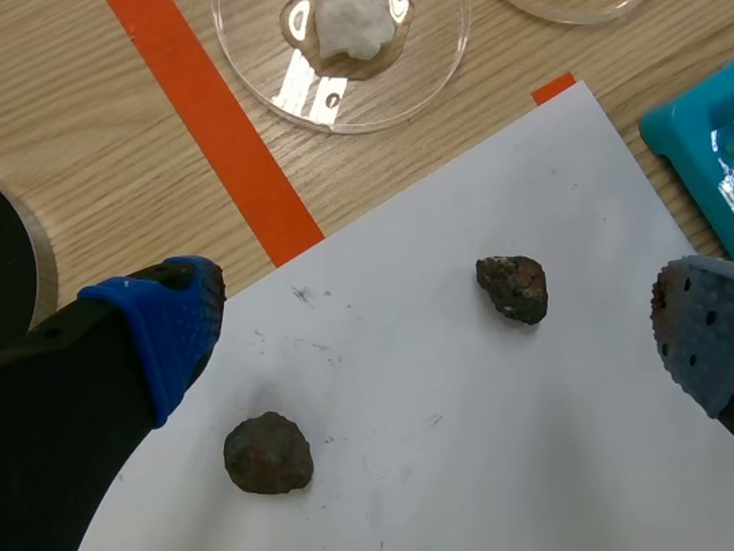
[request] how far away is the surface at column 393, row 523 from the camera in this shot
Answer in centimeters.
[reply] About 17.8 centimeters.
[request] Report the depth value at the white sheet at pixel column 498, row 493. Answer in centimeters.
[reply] About 18.2 centimeters.
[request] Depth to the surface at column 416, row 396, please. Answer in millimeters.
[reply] About 185 millimeters.
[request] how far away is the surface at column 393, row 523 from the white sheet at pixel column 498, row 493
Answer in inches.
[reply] About 1.5 inches.
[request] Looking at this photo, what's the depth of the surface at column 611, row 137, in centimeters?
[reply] About 20.3 centimeters.
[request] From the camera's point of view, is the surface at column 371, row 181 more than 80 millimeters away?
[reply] Yes.
